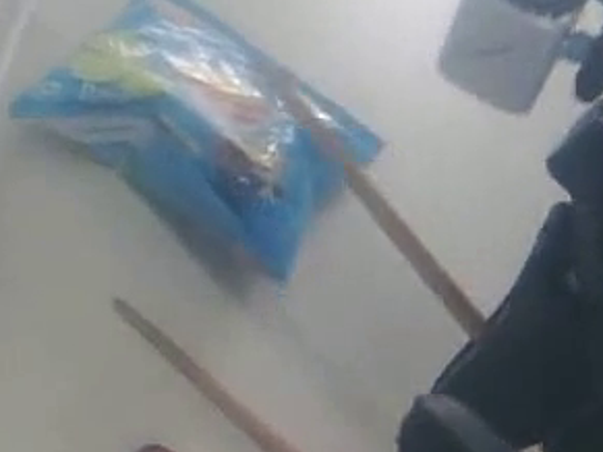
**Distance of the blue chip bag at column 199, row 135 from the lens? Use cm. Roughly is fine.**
37 centimetres

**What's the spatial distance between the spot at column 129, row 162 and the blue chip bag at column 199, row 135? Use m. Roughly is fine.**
0.04 metres

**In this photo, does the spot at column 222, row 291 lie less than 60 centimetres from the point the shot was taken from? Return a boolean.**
true

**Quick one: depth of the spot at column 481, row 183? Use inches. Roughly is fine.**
19 inches

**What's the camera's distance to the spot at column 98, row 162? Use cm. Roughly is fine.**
40 centimetres

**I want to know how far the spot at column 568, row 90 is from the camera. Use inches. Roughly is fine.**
22 inches

